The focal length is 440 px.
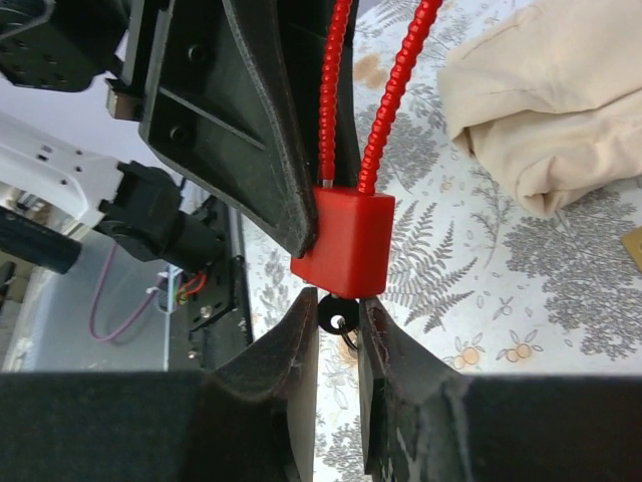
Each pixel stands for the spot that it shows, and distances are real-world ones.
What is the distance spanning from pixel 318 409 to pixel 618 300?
23.7 centimetres

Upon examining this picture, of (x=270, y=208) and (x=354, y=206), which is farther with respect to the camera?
(x=270, y=208)

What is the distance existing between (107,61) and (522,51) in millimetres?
305

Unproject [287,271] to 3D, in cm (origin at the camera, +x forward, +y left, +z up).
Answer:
(46.5, 3.5, -3.3)

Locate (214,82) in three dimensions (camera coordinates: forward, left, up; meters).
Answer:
(0.158, 0.038, 0.057)

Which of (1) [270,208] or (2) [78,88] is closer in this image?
(1) [270,208]

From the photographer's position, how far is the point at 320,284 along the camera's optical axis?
0.134 meters

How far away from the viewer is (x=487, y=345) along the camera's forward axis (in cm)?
30.1

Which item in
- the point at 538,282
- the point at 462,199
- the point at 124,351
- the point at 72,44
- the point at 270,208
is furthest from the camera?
the point at 124,351

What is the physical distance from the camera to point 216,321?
0.494m

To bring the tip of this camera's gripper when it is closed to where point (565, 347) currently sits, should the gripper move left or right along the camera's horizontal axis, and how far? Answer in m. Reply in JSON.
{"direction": "right", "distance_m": 0.150}

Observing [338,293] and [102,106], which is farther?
[102,106]

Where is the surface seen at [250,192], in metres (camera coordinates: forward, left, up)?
(0.150, 0.024, 0.017)

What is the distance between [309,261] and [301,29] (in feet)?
0.276

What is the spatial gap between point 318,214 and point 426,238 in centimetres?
26.0

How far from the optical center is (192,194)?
26.21 inches

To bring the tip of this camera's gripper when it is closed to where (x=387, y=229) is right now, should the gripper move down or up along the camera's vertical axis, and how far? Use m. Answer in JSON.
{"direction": "up", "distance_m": 0.023}

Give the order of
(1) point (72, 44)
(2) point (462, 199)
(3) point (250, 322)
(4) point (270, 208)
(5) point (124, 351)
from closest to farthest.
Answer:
(4) point (270, 208) < (1) point (72, 44) < (2) point (462, 199) < (3) point (250, 322) < (5) point (124, 351)

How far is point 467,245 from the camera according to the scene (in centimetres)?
34.7

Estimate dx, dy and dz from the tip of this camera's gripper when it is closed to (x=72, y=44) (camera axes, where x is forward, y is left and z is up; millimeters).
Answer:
(81, 135, 122)

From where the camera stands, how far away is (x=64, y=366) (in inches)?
26.36

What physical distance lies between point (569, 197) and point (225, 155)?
24.2cm

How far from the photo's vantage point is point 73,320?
2.371 ft

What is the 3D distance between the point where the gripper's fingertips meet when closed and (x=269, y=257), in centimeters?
35.1

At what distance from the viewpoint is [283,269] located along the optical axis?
47.0cm

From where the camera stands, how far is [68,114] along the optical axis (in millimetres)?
705

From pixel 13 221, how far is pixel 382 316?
2.791 feet
